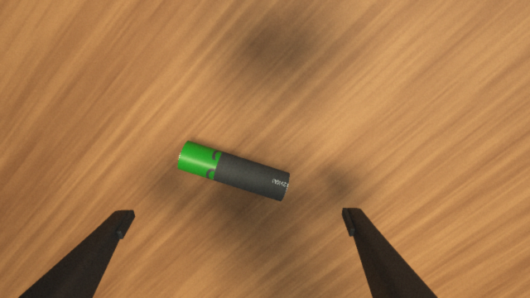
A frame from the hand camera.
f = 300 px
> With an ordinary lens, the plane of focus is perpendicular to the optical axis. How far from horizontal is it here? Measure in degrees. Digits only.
18
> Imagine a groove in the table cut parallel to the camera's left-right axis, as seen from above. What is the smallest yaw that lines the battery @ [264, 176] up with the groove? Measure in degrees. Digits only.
18
